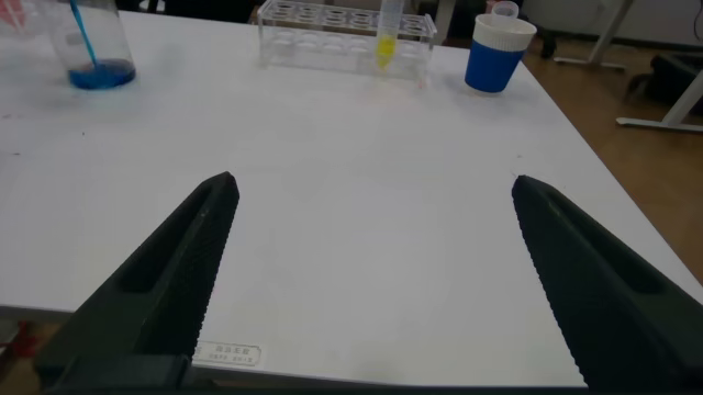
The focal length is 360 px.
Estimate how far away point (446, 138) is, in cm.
41.4
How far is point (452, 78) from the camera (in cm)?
54.0
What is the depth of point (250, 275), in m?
0.26
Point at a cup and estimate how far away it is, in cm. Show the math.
Pixel: (503, 33)
Edges: (471, 49), (520, 58)
Apparent span = √((520 - 471)² + (58 - 49)²) = 50 px
Actual span ≈ 6.5 cm
Distance from the camera = focal length × actual span / apparent span = 360 × 6.5 / 50 = 46.8 cm
